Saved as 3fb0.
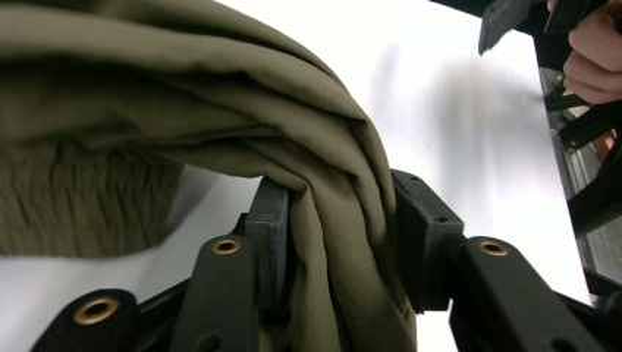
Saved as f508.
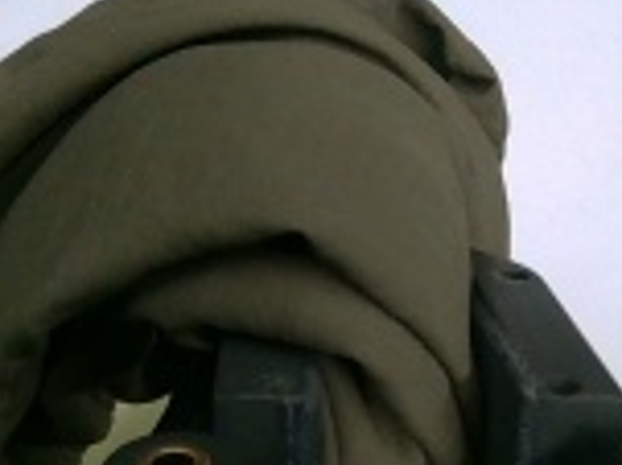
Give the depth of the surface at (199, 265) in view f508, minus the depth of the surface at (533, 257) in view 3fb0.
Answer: -13.9 centimetres
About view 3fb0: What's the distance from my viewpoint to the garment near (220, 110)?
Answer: 9.0 centimetres
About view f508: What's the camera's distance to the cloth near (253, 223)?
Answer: 8.7 centimetres
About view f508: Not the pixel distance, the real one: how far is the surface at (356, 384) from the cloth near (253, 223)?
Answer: 1.9 centimetres
